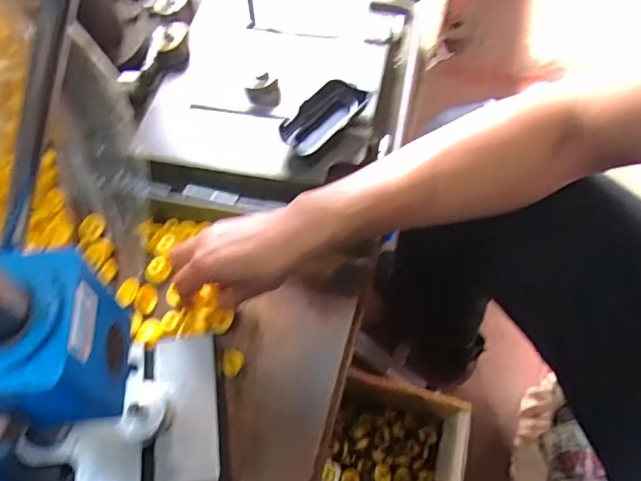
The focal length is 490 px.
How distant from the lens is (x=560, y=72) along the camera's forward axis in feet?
4.005

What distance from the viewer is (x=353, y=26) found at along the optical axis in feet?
4.558

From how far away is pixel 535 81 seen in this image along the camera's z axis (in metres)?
1.216

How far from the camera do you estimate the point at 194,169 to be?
1.670 ft

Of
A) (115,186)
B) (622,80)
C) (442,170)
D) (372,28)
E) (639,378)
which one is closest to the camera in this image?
(442,170)

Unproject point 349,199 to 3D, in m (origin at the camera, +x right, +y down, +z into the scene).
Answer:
(0.023, -0.034, 0.410)

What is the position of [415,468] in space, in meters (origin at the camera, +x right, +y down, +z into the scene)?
(0.133, 0.320, 0.706)

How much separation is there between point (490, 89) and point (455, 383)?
797mm

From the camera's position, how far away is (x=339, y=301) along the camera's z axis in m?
0.513

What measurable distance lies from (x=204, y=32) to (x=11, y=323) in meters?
0.504

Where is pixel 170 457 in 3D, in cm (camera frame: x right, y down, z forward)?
(-12.0, 17.2, 38.7)

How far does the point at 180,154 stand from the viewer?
1.743ft

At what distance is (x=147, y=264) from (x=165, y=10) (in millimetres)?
320

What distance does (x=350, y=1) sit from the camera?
4.351 feet

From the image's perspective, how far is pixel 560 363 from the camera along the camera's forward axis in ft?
1.659

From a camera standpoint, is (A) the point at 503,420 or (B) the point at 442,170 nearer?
(B) the point at 442,170

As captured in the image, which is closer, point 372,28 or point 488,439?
point 372,28

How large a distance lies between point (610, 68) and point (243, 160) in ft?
3.449

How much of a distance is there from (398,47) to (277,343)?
15.75 inches

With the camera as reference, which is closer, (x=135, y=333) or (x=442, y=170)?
(x=442, y=170)

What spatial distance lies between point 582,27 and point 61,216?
4.213ft

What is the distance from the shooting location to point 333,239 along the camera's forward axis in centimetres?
41.1

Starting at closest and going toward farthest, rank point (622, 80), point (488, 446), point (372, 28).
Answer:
point (372, 28), point (488, 446), point (622, 80)
